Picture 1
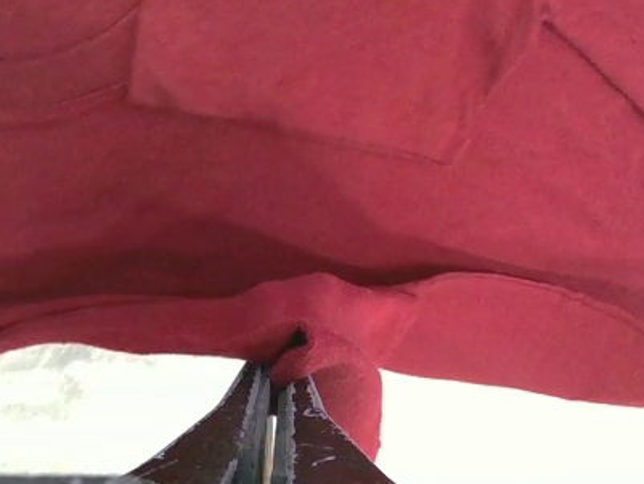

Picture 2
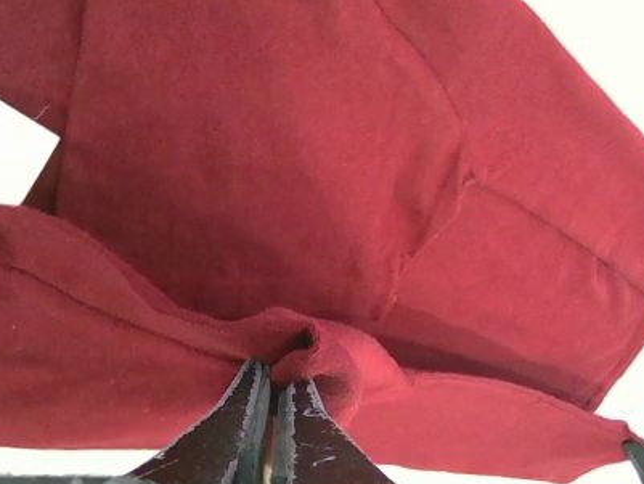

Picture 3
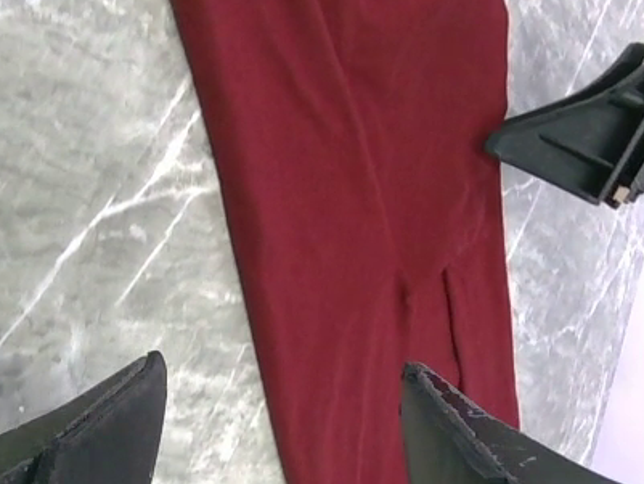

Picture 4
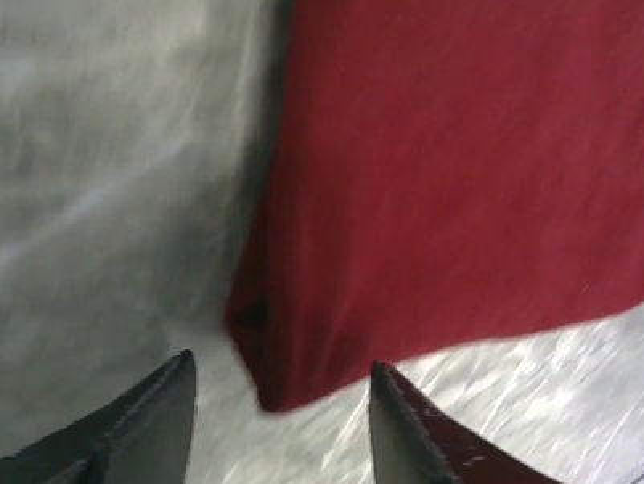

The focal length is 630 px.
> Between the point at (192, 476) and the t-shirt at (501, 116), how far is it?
0.136 metres
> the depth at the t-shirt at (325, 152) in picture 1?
0.319 metres
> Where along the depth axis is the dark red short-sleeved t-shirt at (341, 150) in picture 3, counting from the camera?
0.327 metres
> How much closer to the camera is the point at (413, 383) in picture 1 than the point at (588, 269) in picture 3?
0.250 metres
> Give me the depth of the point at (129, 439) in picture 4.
0.092 metres
